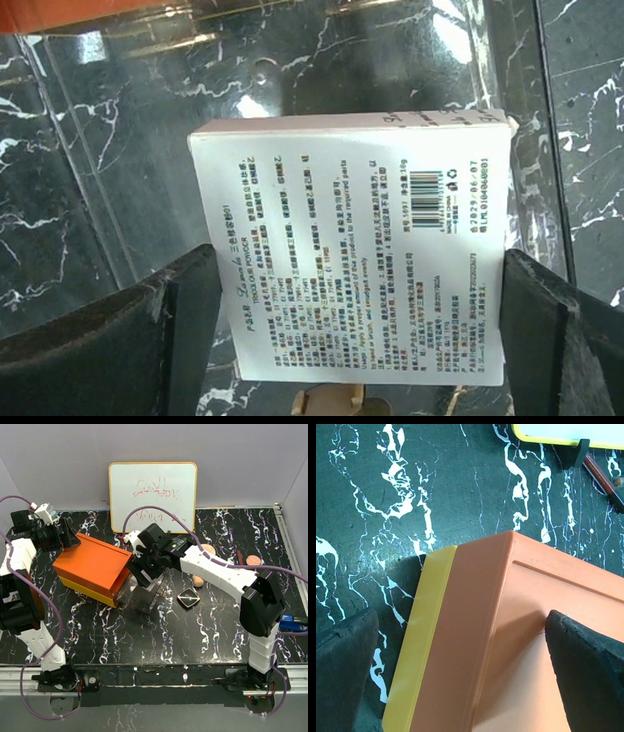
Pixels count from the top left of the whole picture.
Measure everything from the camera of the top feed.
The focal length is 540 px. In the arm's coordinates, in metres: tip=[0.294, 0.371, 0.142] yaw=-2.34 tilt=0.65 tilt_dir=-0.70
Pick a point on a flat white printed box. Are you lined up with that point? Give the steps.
Flat white printed box: pixel (357, 245)
Where the gripper would land if it went straight down: (359, 258)
Gap right in the image ≈ 0.001 m
Gap up in the image ≈ 0.008 m
Image right, in the arm's axes = (cos(yaw), sin(yaw)) = (cos(-2.34), sin(-2.34)) = (-0.696, -0.718)
Image up, in the arm's axes = (-sin(yaw), cos(yaw)) = (0.718, -0.696)
Move = gap right × image right + gap up × image up = 0.001 × (-0.696, -0.718) + 0.008 × (0.718, -0.696) = (0.005, -0.006) m
New position = tip + move = (0.294, 0.371) + (0.005, -0.006) = (0.299, 0.365) m
Distance to move = √(0.005² + (-0.006)²) = 0.008 m
Lined up (within 0.02 m)? 0.008 < 0.02, so yes
